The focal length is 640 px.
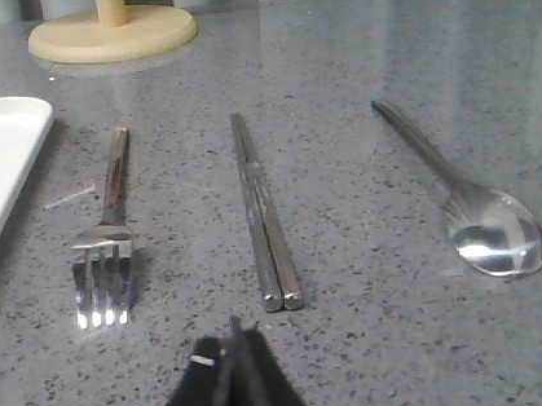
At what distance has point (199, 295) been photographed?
0.242m

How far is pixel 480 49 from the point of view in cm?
48.4

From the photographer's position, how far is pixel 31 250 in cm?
27.3

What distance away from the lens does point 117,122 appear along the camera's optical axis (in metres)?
0.398

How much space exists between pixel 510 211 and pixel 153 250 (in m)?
0.147

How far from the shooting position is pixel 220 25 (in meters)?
0.591

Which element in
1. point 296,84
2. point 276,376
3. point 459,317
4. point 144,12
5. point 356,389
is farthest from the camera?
point 144,12

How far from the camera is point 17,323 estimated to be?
0.756ft

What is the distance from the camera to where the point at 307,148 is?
13.90 inches

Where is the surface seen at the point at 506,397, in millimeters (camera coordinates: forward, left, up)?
(196, -70, -58)

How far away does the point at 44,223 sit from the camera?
29.3 cm

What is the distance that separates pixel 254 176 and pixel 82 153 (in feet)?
0.363

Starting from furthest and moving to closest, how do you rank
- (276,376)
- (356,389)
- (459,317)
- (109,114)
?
(109,114) > (459,317) > (356,389) > (276,376)

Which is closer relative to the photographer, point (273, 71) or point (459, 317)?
point (459, 317)

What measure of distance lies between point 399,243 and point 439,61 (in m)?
0.242

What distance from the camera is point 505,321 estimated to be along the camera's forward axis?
22.6 centimetres

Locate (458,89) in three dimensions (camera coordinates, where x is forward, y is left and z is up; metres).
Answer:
(0.416, -0.118, 0.071)

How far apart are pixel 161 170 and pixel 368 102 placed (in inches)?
5.70

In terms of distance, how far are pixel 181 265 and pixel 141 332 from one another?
0.042 meters

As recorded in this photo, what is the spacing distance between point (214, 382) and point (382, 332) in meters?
0.138

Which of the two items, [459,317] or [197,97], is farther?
[197,97]

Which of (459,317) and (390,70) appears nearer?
(459,317)

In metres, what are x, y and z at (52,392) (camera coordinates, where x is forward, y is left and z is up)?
(0.201, 0.070, -0.061)
